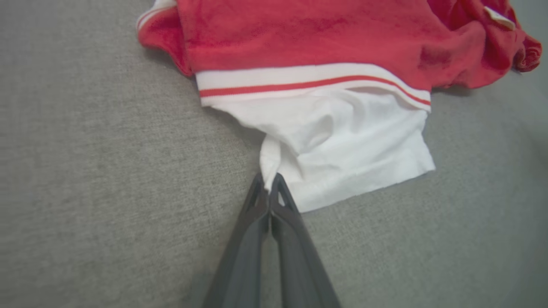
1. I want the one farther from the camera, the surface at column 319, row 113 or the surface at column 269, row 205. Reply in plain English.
The more distant is the surface at column 319, row 113.
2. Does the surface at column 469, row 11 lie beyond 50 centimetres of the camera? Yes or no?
no
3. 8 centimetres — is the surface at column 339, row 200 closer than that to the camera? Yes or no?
no
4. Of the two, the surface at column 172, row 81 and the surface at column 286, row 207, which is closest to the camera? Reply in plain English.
That's the surface at column 286, row 207.
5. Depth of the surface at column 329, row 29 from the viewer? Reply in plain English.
Around 13 centimetres.
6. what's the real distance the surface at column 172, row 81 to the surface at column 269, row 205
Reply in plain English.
About 9 centimetres.
